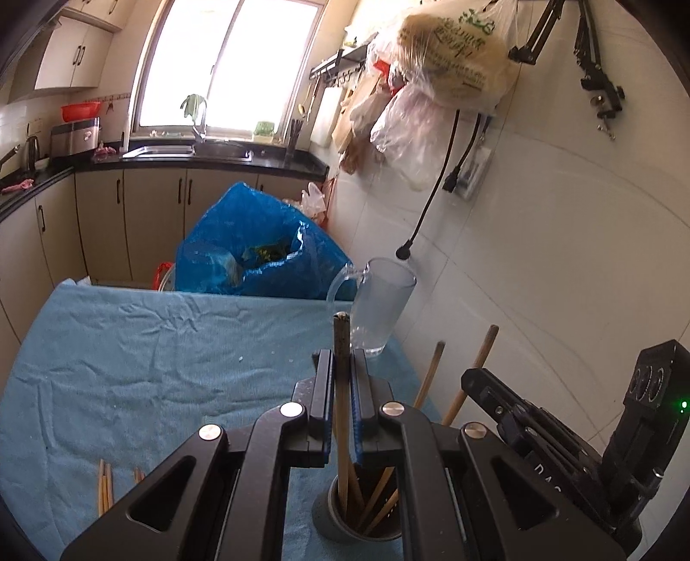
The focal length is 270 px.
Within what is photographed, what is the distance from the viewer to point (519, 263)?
367mm

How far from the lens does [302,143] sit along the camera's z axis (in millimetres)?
1534

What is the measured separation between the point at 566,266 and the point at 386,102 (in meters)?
0.666

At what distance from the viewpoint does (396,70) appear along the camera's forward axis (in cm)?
46.5

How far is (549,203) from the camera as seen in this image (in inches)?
11.96

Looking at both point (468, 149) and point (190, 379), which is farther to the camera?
point (468, 149)

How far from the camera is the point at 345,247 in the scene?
1.006 m

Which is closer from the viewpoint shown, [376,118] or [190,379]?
[190,379]

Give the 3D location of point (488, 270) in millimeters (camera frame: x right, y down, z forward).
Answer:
(264, -33, 428)

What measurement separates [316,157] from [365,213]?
0.809 m

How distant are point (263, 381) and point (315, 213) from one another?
0.897 m

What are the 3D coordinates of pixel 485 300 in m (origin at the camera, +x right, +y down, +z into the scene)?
(0.260, 0.021, 0.431)

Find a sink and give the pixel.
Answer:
(186, 149)

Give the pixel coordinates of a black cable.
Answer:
(405, 250)

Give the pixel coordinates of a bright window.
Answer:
(233, 65)

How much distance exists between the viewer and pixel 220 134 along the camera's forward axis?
142.2 cm

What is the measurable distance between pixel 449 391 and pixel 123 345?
59.8cm

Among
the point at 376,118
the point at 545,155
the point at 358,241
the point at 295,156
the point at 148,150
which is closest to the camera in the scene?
the point at 545,155

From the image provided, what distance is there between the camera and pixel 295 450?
67mm

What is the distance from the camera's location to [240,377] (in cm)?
33.0
